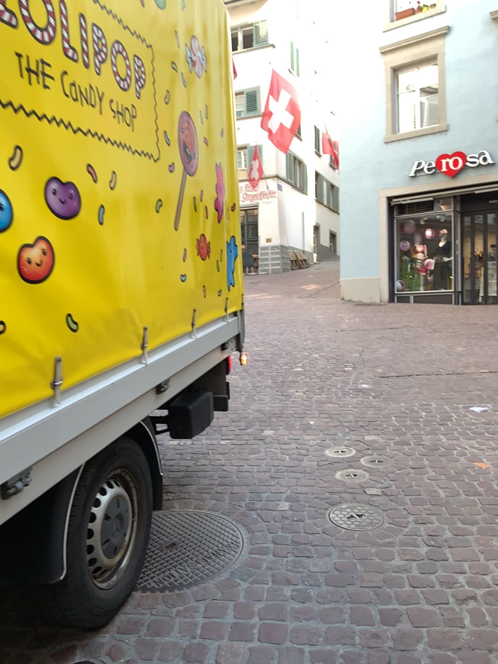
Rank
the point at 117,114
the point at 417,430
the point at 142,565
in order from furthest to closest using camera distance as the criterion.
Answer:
the point at 417,430 → the point at 142,565 → the point at 117,114

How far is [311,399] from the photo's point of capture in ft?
16.1

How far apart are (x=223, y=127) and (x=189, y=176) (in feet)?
1.83

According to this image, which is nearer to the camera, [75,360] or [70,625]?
[75,360]

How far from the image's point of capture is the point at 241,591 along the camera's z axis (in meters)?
2.22

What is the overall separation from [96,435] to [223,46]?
2.23m

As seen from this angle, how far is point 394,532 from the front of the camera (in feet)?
8.60

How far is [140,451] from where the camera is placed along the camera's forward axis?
2.36 m

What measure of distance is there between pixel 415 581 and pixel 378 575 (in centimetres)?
14

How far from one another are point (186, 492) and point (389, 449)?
1408mm

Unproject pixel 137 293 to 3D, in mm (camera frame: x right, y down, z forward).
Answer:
(-423, -139, 2084)

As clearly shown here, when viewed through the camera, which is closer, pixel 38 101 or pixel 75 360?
pixel 38 101

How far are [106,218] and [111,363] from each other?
0.49m

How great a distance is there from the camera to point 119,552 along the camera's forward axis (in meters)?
2.16

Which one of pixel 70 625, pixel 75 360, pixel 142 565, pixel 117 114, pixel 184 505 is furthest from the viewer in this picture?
pixel 184 505

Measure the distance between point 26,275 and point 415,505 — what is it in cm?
229

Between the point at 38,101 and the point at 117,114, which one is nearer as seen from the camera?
the point at 38,101

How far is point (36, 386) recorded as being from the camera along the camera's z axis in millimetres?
1490

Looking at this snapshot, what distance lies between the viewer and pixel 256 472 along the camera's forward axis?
3.41 m

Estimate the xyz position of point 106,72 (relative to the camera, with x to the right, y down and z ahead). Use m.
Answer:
(-0.47, -0.85, 1.83)

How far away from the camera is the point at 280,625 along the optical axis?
2.02 meters

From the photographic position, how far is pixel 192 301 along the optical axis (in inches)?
108

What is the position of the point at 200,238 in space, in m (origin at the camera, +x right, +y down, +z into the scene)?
(-0.26, -0.46, 2.81)
